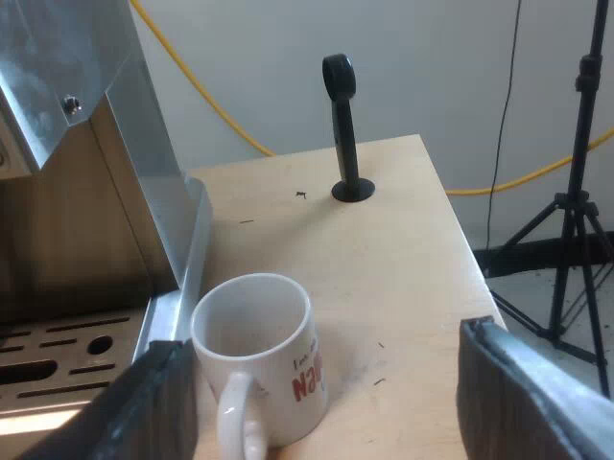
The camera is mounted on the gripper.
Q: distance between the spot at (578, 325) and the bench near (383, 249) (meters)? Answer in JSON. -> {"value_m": 1.081}
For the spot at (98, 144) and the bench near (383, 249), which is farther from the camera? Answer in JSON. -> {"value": "bench near (383, 249)"}
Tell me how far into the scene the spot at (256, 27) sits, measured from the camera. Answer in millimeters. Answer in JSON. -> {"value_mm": 1098}
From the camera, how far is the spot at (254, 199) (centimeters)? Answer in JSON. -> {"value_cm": 68.5}
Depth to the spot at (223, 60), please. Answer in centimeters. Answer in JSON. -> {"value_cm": 113.2}
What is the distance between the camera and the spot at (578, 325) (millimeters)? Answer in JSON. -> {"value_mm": 1466}
